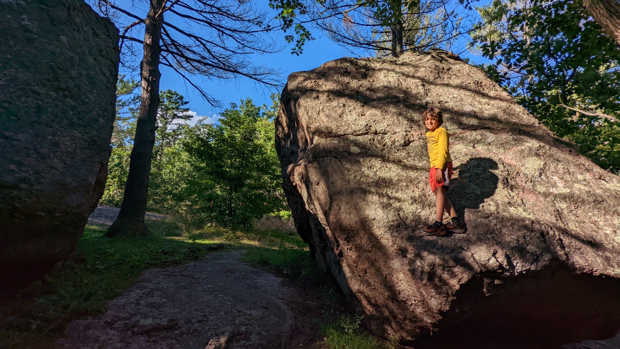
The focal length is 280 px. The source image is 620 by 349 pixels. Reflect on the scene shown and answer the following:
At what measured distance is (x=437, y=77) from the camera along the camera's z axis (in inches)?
203

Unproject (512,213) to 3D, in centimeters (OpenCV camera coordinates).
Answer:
(233, 45, 325)

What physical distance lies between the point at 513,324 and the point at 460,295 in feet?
3.61

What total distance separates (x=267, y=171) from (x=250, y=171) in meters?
0.80

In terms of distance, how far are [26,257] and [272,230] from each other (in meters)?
9.26

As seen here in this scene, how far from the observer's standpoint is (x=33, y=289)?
336 centimetres

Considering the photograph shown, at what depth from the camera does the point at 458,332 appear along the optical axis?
10.8 ft

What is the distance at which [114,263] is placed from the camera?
459 centimetres

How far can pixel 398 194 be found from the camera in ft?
12.0

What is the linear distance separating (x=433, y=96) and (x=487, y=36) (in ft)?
18.0

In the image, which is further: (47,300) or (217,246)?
(217,246)

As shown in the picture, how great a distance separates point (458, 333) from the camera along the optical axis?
10.8ft

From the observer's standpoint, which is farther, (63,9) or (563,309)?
(63,9)

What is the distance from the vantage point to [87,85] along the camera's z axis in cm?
407

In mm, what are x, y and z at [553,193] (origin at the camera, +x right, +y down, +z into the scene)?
(2985, 231, 3449)

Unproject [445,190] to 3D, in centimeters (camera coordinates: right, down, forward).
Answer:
(160, 19, 333)

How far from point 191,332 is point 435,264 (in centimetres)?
278

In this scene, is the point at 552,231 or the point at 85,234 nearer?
the point at 552,231

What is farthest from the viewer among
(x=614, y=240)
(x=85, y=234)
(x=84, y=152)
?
(x=85, y=234)

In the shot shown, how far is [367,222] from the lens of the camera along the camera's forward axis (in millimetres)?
3455

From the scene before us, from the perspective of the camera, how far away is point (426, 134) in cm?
436

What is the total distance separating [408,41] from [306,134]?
802cm

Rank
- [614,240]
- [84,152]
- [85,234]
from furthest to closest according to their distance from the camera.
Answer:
[85,234], [84,152], [614,240]
